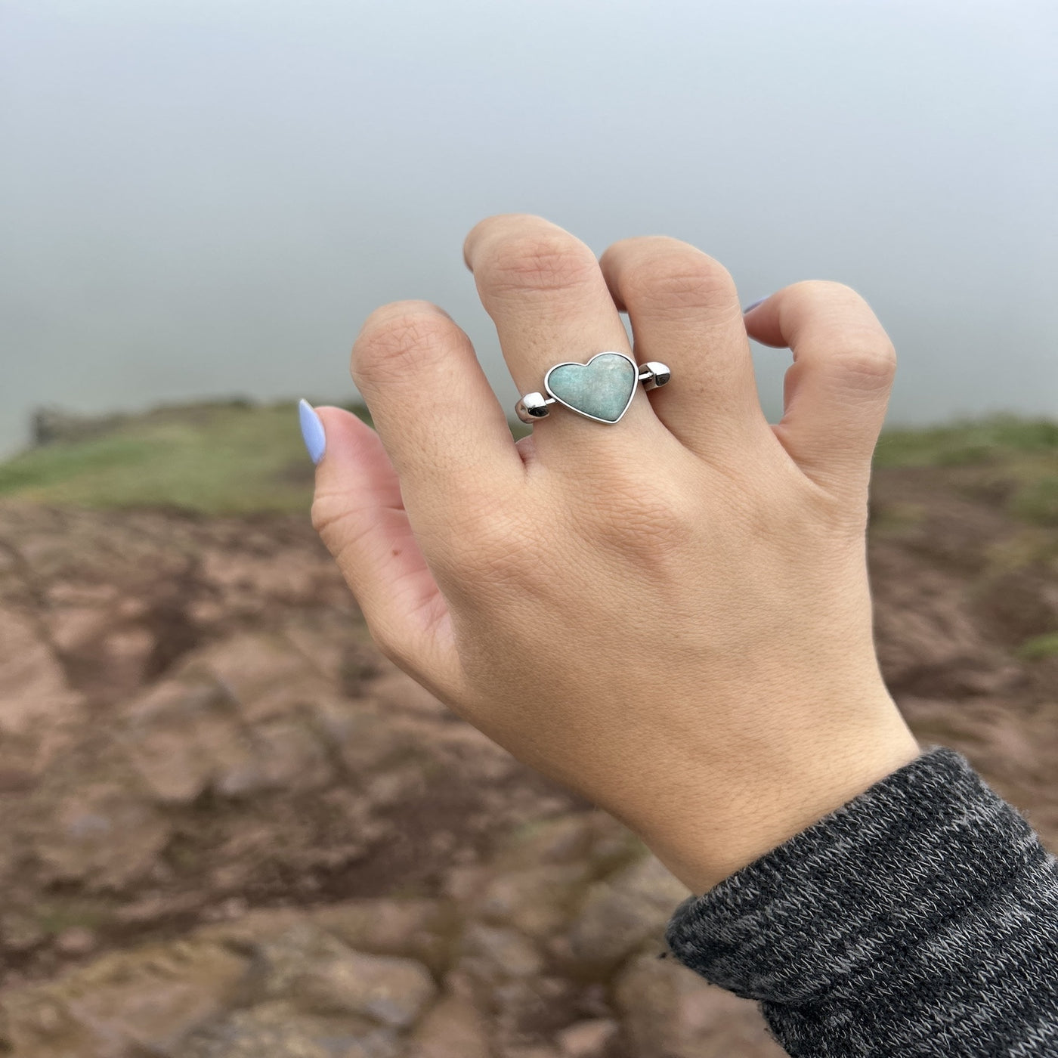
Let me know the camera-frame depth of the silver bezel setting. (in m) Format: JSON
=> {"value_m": 0.203}
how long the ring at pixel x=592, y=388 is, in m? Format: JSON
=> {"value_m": 0.025}
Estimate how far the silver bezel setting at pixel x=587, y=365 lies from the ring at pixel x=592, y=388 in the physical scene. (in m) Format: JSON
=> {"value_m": 0.004}
